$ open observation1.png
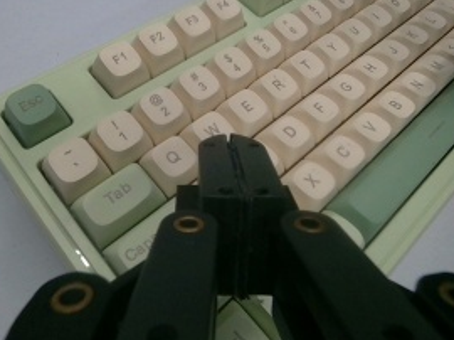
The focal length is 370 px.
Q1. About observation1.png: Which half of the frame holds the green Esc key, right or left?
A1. left

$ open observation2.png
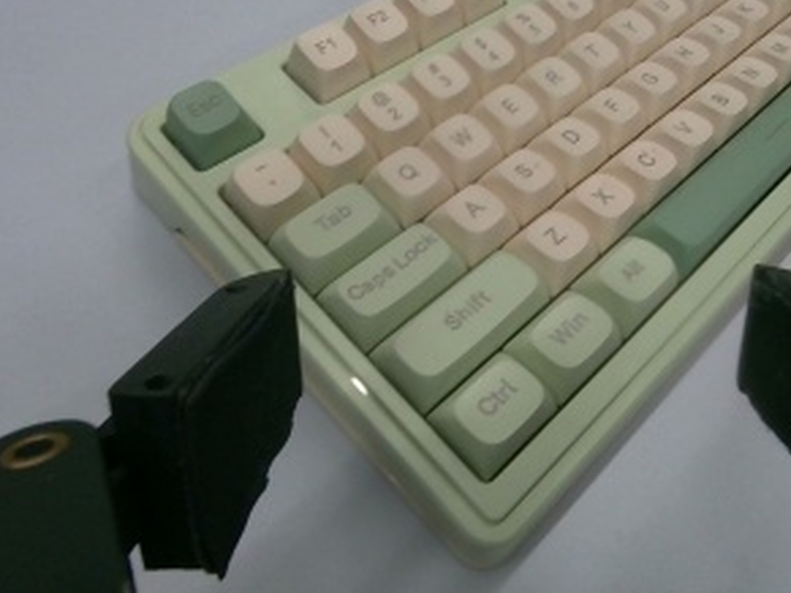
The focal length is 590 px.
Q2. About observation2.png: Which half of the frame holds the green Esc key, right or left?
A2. left

